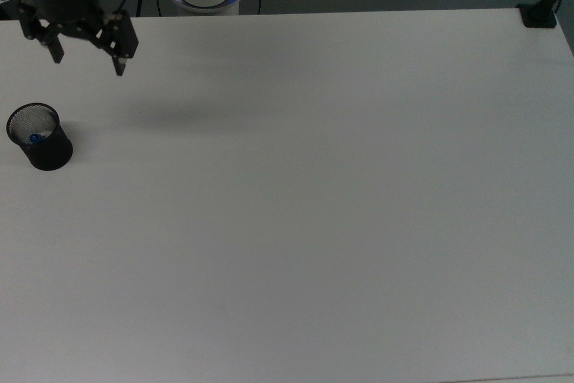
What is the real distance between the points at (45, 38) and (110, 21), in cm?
11.1
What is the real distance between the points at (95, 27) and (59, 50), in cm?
10.7
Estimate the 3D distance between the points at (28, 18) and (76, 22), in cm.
6.8
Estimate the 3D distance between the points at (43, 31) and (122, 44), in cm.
12.1
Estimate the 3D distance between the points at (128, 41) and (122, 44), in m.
0.009
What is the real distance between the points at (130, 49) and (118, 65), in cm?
4.6
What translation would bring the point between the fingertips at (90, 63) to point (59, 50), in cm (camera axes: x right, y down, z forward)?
-4.1, -1.6, -1.0
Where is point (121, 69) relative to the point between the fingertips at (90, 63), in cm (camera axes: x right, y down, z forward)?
4.7, 1.2, -1.3
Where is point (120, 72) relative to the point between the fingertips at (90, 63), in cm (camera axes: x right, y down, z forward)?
4.6, 1.6, -1.3
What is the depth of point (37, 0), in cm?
55.5
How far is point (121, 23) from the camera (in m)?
0.600
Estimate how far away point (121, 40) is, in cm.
61.9
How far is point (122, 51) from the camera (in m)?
0.637
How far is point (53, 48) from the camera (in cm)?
67.0
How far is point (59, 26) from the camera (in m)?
0.608
